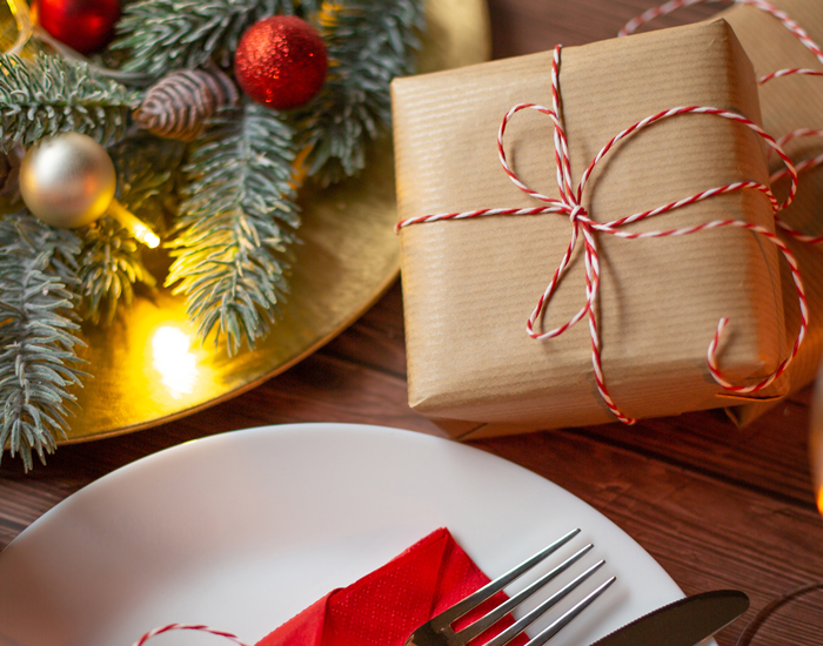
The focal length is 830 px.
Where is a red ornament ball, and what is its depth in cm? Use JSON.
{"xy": [281, 62], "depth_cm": 32.1}
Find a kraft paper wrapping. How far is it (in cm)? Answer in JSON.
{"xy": [527, 249], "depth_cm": 29.5}
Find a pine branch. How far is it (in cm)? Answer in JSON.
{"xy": [236, 224], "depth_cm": 32.7}
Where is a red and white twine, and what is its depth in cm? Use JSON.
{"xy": [614, 227], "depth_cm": 28.7}
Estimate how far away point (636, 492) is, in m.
0.345
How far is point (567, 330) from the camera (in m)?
0.288
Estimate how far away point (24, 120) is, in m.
0.304
